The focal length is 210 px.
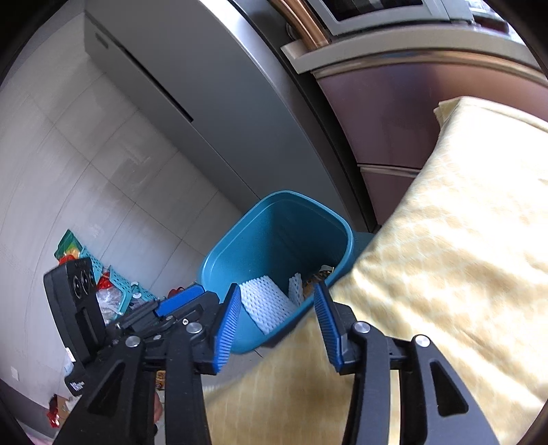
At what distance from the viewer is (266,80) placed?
0.392m

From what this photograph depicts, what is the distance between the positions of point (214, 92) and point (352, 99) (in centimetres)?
40.3

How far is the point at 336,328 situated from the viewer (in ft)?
0.257

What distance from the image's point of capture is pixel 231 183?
111.3 cm

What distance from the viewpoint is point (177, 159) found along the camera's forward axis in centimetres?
113.3

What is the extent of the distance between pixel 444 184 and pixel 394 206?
610 mm

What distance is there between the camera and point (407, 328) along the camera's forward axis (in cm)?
8.7

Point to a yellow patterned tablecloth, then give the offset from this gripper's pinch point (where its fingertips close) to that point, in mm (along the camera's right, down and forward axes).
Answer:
(445,240), offset (102, -35, -33)

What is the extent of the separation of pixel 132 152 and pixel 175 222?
21.21 inches

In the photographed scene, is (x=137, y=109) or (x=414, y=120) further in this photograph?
(x=137, y=109)

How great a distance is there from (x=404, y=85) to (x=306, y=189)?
1.623 ft

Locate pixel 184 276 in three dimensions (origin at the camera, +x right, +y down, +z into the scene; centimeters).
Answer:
(-63.4, 27.1, 135.9)

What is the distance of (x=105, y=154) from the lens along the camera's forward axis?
0.836 metres

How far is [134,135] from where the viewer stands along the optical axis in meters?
0.917

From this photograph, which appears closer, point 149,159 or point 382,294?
point 382,294

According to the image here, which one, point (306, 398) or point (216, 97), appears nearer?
point (306, 398)

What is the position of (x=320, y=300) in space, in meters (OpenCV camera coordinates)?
(0.023, 0.033, 0.105)

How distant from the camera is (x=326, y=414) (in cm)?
8.1
